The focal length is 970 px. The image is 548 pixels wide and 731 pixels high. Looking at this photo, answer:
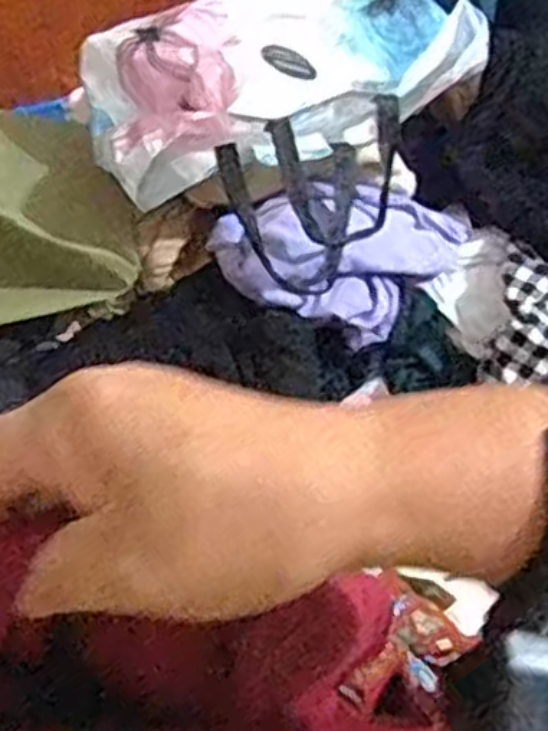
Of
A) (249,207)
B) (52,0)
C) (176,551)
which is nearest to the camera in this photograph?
(176,551)

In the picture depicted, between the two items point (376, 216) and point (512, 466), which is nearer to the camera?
point (512, 466)

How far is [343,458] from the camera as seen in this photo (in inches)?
9.53

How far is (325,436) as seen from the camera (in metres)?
0.246

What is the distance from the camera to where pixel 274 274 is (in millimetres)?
960

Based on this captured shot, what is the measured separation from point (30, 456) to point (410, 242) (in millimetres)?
794

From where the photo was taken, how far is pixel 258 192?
0.972 metres

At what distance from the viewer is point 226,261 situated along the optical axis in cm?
101.8

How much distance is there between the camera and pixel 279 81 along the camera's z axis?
1037 mm

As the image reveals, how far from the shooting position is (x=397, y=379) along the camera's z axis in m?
0.992

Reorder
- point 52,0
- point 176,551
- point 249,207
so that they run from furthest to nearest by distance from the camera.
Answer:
point 52,0 > point 249,207 > point 176,551

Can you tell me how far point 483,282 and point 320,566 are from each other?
0.810 meters

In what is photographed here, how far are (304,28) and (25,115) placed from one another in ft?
1.229

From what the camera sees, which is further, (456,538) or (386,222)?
(386,222)

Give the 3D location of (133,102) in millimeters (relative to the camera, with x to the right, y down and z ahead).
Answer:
(-161, -299, 1077)

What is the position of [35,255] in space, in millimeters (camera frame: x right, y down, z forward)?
(-279, -129, 1107)

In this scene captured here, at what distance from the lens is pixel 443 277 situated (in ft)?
3.320

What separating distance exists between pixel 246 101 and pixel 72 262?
10.93 inches

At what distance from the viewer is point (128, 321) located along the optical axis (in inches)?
41.66

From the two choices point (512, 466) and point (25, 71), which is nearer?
point (512, 466)

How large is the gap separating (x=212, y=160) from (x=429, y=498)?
29.80 inches

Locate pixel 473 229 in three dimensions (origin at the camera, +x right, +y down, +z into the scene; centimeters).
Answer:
(20.9, -14.3, 102.2)

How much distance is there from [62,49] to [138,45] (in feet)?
0.962
